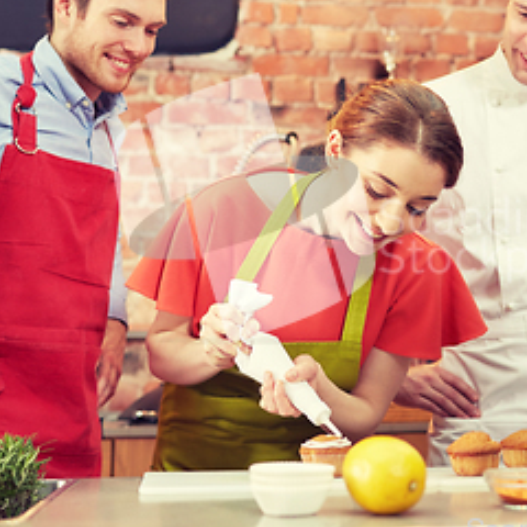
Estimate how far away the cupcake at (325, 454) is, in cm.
115.3
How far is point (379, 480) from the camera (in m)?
0.898
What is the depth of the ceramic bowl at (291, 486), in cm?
89.7
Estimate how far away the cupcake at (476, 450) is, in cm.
114.6
